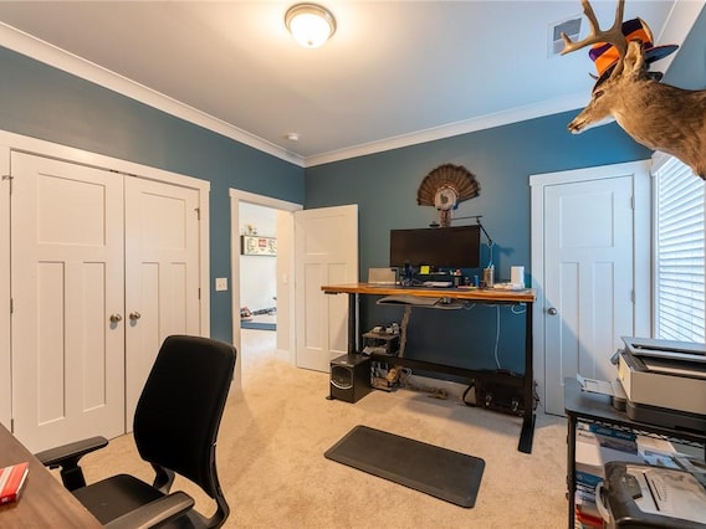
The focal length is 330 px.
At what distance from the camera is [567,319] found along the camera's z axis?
2.85 metres

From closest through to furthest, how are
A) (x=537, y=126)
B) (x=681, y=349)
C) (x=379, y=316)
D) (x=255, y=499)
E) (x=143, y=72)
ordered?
(x=681, y=349) < (x=255, y=499) < (x=143, y=72) < (x=537, y=126) < (x=379, y=316)

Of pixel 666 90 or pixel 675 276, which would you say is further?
pixel 675 276

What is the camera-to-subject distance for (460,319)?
3.33 m

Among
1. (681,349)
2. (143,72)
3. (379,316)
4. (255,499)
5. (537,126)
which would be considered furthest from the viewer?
(379,316)

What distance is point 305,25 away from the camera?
185 cm

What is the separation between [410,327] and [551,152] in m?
2.18

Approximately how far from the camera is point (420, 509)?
1778 mm

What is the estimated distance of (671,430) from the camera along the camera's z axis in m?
1.12

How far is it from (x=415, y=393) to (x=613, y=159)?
278cm

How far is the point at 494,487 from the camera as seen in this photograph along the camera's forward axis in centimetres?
195

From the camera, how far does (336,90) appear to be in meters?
2.67

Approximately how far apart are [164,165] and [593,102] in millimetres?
3110

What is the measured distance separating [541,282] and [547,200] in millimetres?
750

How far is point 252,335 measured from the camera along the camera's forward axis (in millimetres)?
6211

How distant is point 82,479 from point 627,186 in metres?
3.82

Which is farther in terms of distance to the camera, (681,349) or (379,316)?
(379,316)

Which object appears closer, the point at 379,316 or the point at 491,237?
the point at 491,237

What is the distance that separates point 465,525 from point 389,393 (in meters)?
1.74

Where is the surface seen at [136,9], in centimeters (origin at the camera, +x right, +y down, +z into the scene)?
(-121, -143, 184)

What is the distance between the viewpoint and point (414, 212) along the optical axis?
3.67 meters

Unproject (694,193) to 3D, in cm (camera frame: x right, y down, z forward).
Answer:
(193, -40, 182)

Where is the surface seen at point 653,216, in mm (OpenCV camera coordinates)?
(2338, -372, 2503)
